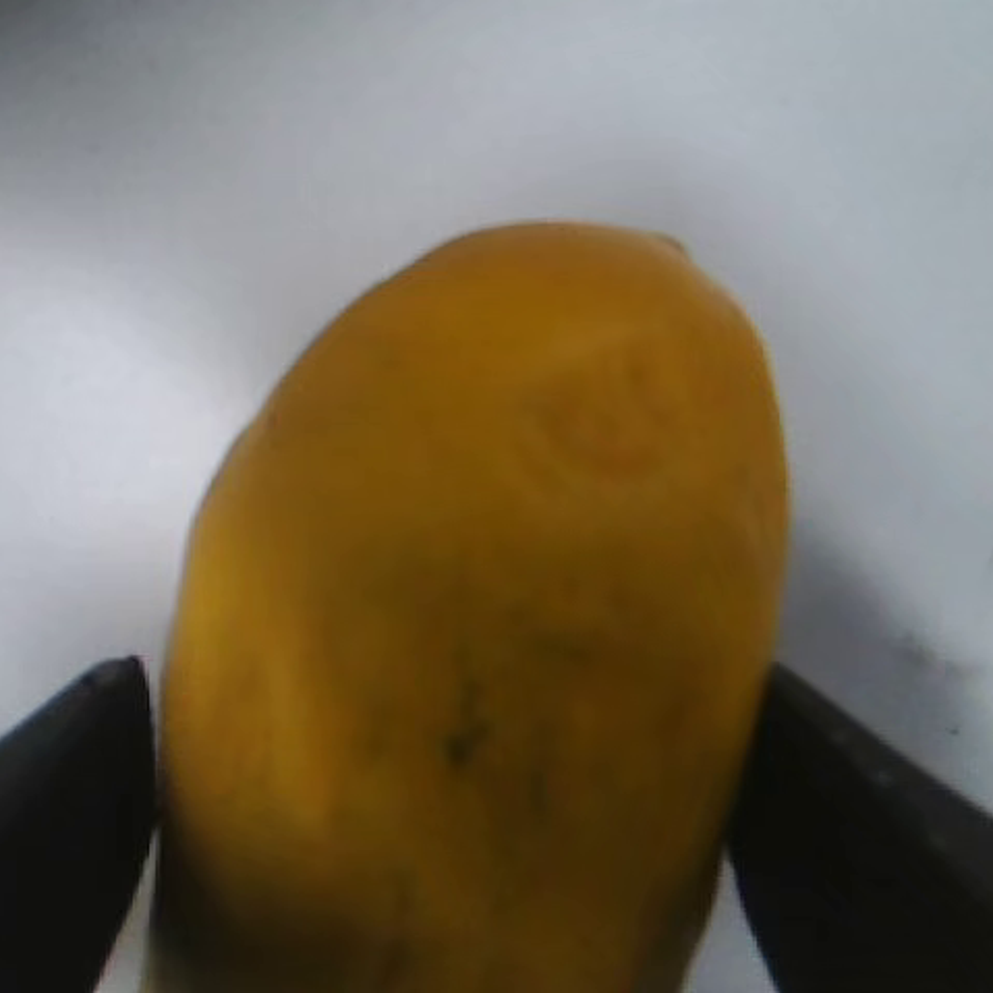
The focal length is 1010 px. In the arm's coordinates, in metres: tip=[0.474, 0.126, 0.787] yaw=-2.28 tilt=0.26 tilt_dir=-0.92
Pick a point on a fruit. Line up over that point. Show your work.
Fruit: pixel (446, 714)
Spot straight below the gripper: (439, 741)
Gap right in the picture ≈ -0.002 m
Gap up in the picture ≈ 0.017 m
Picture right, in the arm's axes = (cos(yaw), sin(yaw)) = (cos(-2.28), sin(-2.28)) = (-0.651, -0.759)
Picture up, in the arm's axes = (-sin(yaw), cos(yaw)) = (0.759, -0.651)
Move = gap right × picture right + gap up × picture up = -0.002 × (-0.651, -0.759) + 0.017 × (0.759, -0.651) = (0.014, -0.010) m
Goal = tip + move = (0.474, 0.126) + (0.014, -0.010) = (0.488, 0.116) m
Distance to move = √(0.014² + (-0.010)²) = 0.017 m
Lined up to begin with (within 0.02 m)? 0.017 < 0.02, so yes
